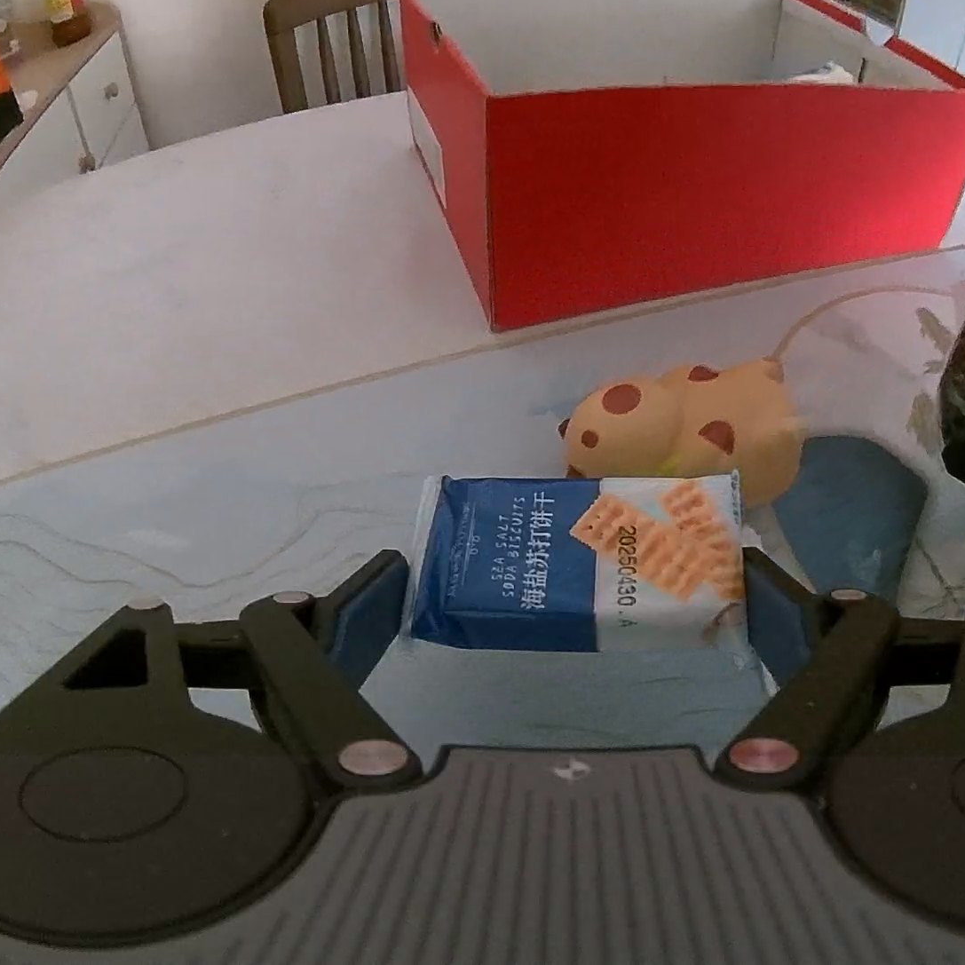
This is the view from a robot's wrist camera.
> Grasp planning: width of the biscuit packet located at (x=533, y=565)?
roughly 3.9 cm
> Work out whether the biscuit packet located at (x=533, y=565) or the red cardboard box is the more distant one.
the red cardboard box
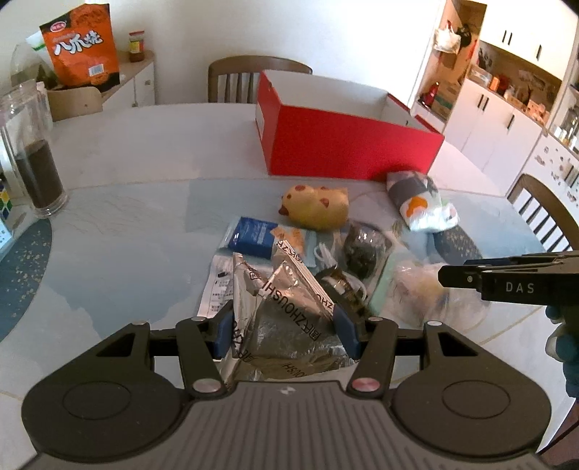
> Grasp planning: width of the yellow toy?
roughly 4.4 cm
> Work out whether the orange snack bag or the yellow toy is the more distant one.
the orange snack bag
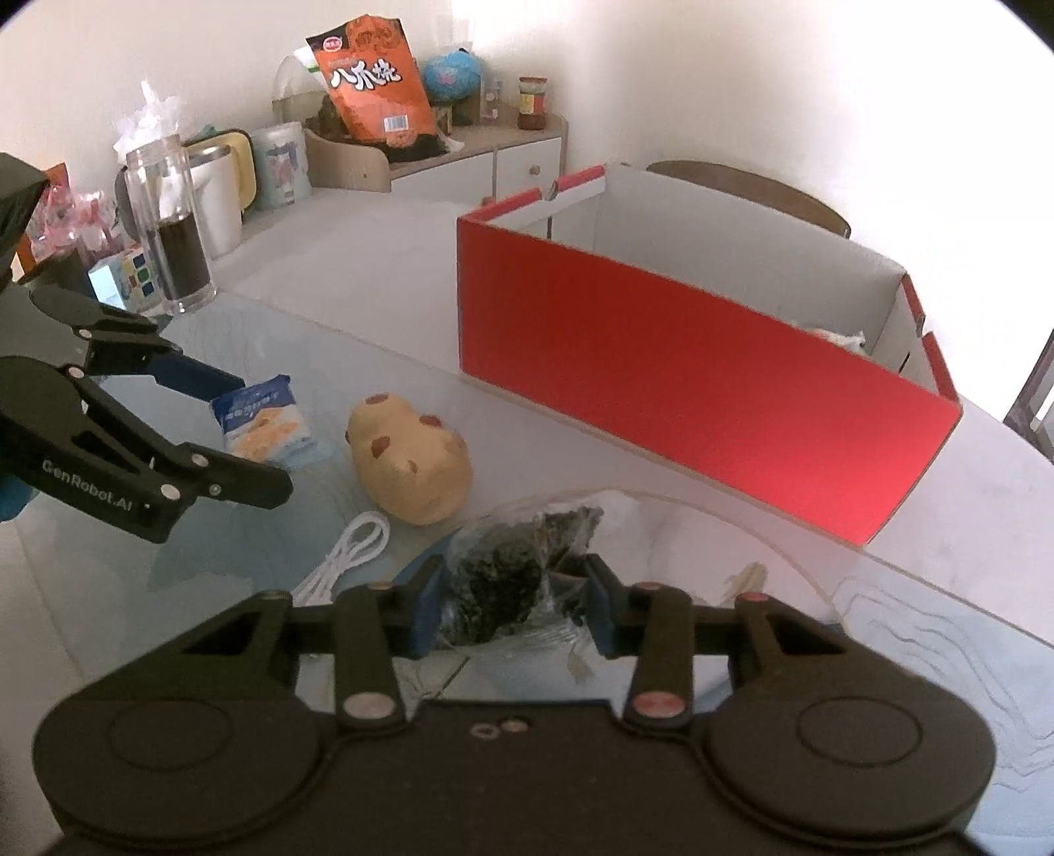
> Grasp planning: width of the toy located at (x=412, y=465)?
roughly 4.8 cm
> Work out whether the orange snack bag or the box located at (x=638, y=304) is the more distant one.
the orange snack bag
